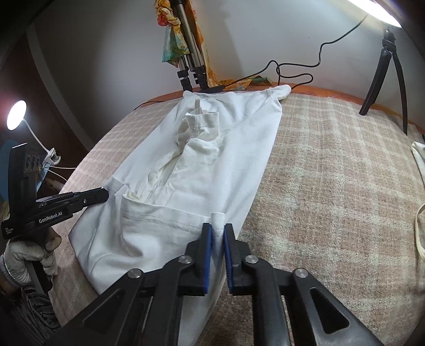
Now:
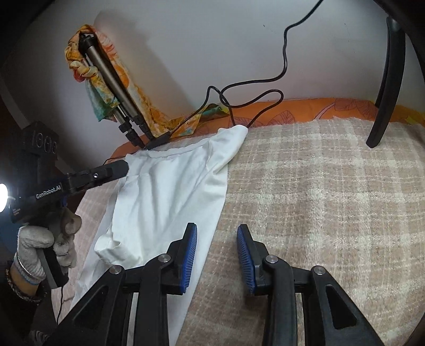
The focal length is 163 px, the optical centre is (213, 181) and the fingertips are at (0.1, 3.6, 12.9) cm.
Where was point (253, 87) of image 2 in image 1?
[297, 68]
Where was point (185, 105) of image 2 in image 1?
[237, 72]
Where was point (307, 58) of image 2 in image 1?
[331, 63]
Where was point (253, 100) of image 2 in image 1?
[295, 76]
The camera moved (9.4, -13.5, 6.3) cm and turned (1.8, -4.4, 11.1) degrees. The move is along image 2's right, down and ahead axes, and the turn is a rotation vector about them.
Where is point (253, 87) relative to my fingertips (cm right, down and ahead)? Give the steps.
Match in image 1: (297, 68)
Lens distortion: too large to triangulate
Depth by eye ≈ 23.2 cm
Right of the camera ≈ 6.7 cm
Down from the camera ≈ -15.5 cm
Offset = (right, down, depth) - fingertips = (6.7, -15.5, 23.2) - (0.1, 3.6, 12.9) = (6.6, -19.1, 10.3) cm
Between the fingers? no
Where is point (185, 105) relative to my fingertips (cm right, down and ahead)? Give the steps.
Match in image 1: (237, 72)
Lens distortion: too large to triangulate
Depth by eye ≈ 30.7 cm
Right of the camera ≈ -5.7 cm
Down from the camera ≈ -15.6 cm
Offset = (right, down, depth) - fingertips = (-5.7, -15.6, 30.7) - (0.1, 3.6, 12.9) = (-5.8, -19.2, 17.8) cm
Between the fingers? no
